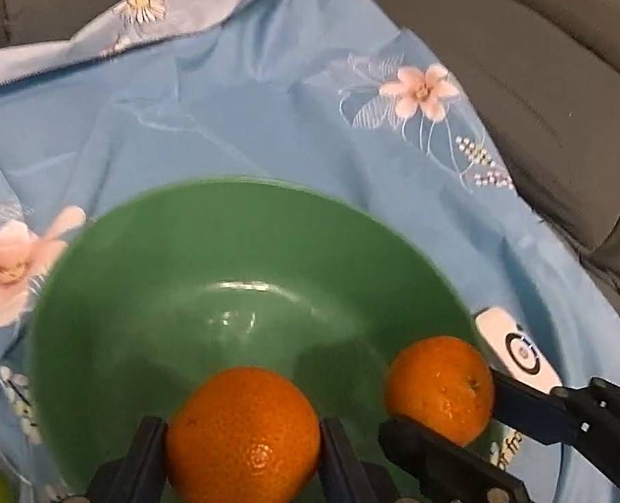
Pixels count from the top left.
> I'd like the distance from the camera to point (388, 346). Measure in meters. No need to be exact. Leave out the unit.
0.25
> Depth check: is point (11, 151) in front of point (307, 175) from the camera's point of view?
yes
> Is point (344, 272) out past 0.14 m from the camera?
yes
> Which is more close to camera, point (248, 481) or point (221, 126)?
point (248, 481)
> Depth estimate for point (148, 478), please. Measure in meters. No need to be exact. Leave out the unit.
0.08
